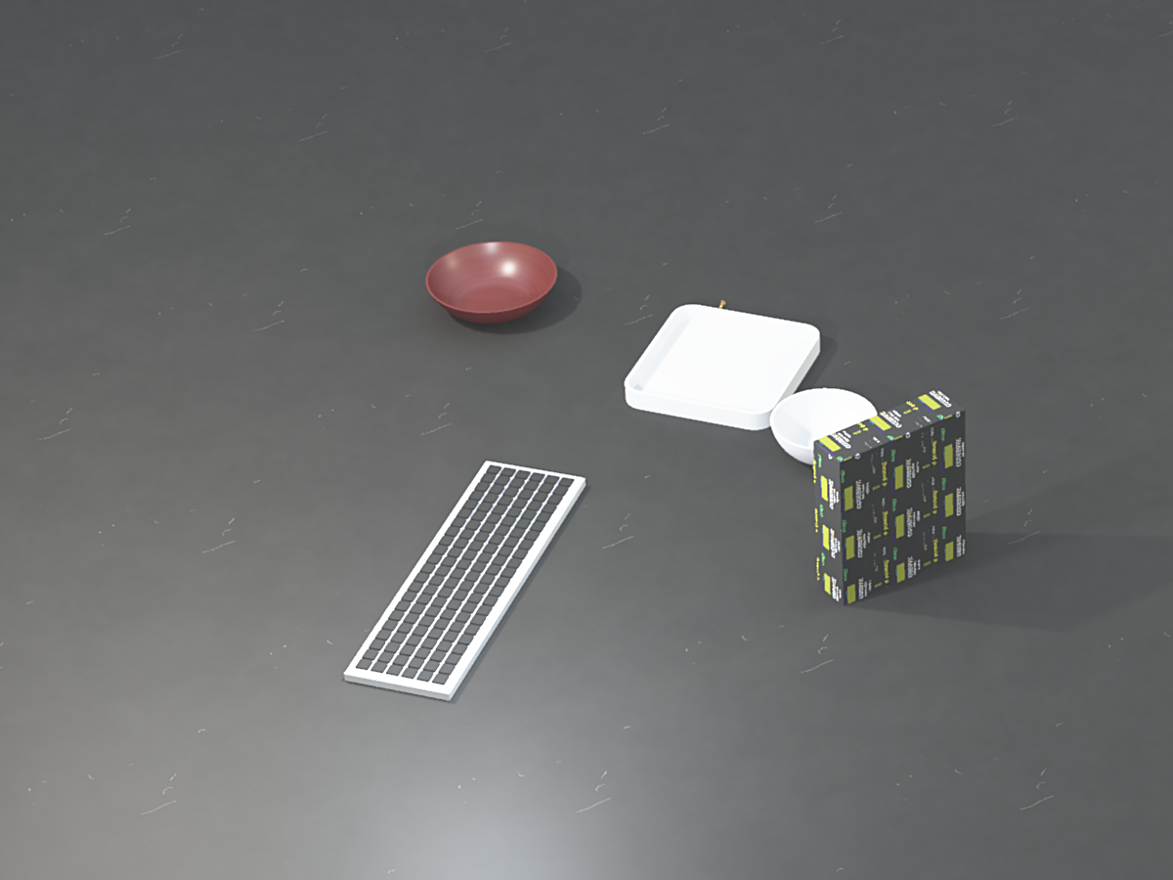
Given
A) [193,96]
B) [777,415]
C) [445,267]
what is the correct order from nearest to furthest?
[777,415], [445,267], [193,96]

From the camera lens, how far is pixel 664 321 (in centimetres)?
510.4

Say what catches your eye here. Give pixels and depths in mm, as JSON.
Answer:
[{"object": "bowl", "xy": [815, 418], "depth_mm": 4873}, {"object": "keyboard", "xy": [465, 581], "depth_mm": 4644}]

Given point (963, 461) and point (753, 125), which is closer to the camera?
point (963, 461)

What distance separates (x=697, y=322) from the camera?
509.2 centimetres

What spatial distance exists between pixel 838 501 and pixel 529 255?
82.9 cm

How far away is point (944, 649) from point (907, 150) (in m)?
1.106

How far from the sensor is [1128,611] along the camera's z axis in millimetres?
4549

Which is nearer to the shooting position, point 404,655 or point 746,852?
point 746,852

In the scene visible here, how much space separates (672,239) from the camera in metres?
5.266

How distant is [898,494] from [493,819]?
2.051ft

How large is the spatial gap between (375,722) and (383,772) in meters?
0.091

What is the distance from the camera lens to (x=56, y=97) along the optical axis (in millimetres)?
5678

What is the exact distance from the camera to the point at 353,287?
5214mm

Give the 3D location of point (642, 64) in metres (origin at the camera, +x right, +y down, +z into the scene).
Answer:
(0.080, -0.537, 5.655)

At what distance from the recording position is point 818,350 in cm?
501.9

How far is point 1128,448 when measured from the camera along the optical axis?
4813 millimetres

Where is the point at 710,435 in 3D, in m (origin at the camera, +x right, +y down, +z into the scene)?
(0.153, -0.005, 4.888)
